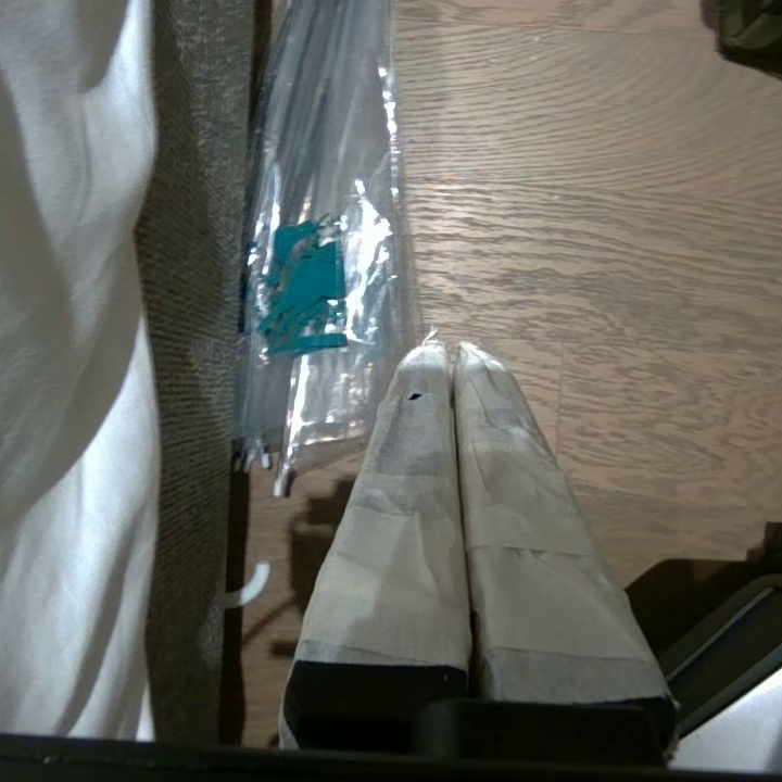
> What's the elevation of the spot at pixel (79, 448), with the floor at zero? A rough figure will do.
roughly 352 mm
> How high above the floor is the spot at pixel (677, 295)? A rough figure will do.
roughly 0 mm
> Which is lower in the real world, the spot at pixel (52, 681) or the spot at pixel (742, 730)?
the spot at pixel (742, 730)
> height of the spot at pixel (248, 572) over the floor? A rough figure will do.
roughly 18 mm
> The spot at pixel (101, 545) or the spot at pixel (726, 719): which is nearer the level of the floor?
the spot at pixel (726, 719)
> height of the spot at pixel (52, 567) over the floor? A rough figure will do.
roughly 375 mm
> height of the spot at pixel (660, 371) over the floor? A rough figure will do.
roughly 0 mm
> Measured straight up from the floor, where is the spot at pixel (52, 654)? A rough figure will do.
roughly 382 mm
